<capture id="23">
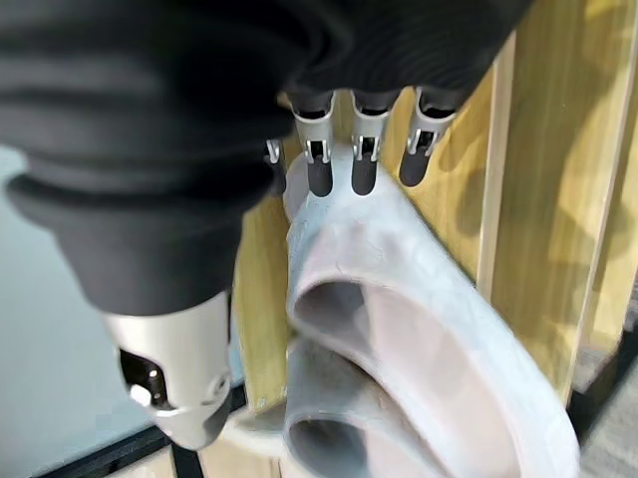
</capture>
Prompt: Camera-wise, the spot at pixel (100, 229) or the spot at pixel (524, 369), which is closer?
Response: The spot at pixel (100, 229) is nearer the lens.

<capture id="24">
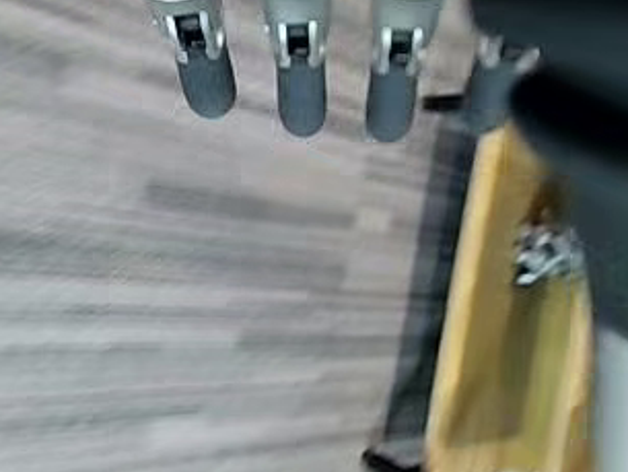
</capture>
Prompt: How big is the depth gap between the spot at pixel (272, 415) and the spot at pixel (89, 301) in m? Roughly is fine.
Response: My estimate is 0.14 metres.

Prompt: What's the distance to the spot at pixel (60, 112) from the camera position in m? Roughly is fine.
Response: Somewhere near 0.65 metres.

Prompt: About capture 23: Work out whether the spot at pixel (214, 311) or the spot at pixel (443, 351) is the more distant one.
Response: The spot at pixel (443, 351) is deeper.

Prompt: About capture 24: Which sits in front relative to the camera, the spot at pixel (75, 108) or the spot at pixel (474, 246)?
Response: The spot at pixel (75, 108), I think.

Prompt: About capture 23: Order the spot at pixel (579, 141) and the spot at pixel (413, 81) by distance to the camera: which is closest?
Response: Going with the spot at pixel (413, 81).

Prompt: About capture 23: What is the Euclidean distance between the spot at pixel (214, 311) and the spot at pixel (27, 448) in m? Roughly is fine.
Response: I'd say 0.31 metres.

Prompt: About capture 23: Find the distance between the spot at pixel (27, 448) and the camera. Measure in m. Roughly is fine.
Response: Approximately 0.24 metres.

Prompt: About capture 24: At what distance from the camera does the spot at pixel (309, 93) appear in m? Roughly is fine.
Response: Around 0.19 metres.

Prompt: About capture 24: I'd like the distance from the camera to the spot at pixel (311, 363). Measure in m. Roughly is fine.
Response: It's about 0.86 metres away.

